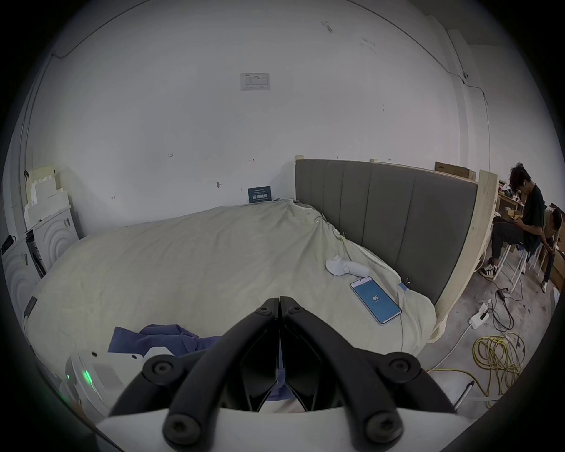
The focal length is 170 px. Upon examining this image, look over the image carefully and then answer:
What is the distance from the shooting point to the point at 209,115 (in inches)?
37.74

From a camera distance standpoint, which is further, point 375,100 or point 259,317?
point 375,100

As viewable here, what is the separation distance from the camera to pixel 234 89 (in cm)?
92.8

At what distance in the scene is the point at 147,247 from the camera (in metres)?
0.641

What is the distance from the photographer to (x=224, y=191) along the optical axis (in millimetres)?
1199

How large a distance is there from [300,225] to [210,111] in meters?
1.039

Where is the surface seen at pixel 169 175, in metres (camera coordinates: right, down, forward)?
(-0.849, -0.383, 1.029)

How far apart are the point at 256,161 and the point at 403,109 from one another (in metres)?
1.856

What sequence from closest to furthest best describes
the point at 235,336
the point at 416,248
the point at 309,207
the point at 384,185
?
the point at 235,336 → the point at 416,248 → the point at 384,185 → the point at 309,207

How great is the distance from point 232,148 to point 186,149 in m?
0.344

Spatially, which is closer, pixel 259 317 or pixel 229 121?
pixel 259 317

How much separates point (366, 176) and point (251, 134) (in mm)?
948

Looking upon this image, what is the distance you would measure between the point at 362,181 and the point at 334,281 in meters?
0.337

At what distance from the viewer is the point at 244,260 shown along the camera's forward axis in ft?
1.819

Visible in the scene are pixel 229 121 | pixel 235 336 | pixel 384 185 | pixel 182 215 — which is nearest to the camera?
pixel 235 336

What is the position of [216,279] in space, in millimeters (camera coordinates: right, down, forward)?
(-200, 162, 468)

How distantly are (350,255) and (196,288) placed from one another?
492 mm

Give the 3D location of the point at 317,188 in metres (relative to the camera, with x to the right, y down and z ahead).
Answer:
(0.184, -0.201, 0.854)

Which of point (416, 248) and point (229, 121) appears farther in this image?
point (229, 121)

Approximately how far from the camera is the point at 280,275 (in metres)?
0.474

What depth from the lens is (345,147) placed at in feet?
4.346

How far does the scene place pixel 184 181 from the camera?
42.68 inches

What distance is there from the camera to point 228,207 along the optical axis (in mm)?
1179
